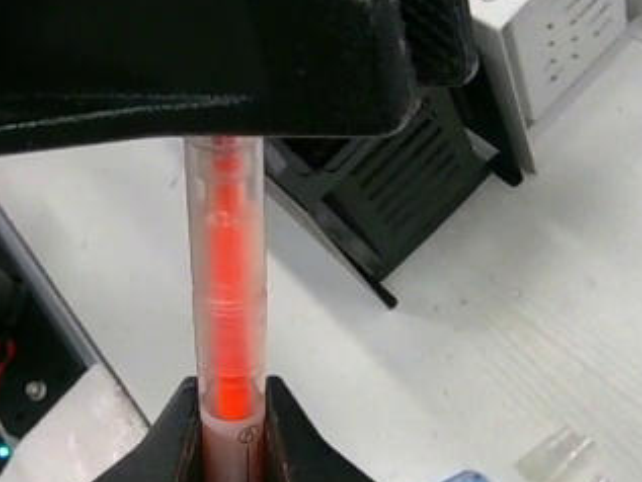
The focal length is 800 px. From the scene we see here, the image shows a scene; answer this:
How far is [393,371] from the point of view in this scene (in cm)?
45.2

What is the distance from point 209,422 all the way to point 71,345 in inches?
17.76

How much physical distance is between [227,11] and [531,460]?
37.5 centimetres

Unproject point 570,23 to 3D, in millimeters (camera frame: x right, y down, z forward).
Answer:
(124, -109, 417)

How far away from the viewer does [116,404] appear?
503 millimetres

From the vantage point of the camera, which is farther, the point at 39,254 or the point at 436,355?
the point at 39,254

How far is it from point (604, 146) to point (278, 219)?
7.86 inches

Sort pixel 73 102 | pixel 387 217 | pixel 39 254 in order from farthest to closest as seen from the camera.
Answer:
pixel 39 254, pixel 387 217, pixel 73 102

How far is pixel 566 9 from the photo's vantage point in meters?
0.405

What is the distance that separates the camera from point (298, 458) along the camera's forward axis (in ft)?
0.325

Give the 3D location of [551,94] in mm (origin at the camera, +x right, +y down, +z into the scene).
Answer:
(125, -80, 453)

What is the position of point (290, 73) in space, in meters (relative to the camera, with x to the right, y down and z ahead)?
(-0.003, -0.015, 0.074)

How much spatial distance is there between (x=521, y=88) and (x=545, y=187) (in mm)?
69

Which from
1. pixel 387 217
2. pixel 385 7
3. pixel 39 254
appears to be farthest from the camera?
pixel 39 254

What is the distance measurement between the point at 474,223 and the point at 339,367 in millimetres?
115

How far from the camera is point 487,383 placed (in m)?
0.431

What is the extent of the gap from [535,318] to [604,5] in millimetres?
166

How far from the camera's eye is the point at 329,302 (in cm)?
48.6

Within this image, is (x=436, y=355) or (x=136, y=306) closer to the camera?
(x=436, y=355)

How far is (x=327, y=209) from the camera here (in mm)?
389

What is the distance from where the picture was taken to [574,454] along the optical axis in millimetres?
400

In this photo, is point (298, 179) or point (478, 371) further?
point (478, 371)

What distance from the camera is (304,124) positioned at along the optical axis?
3.03 inches
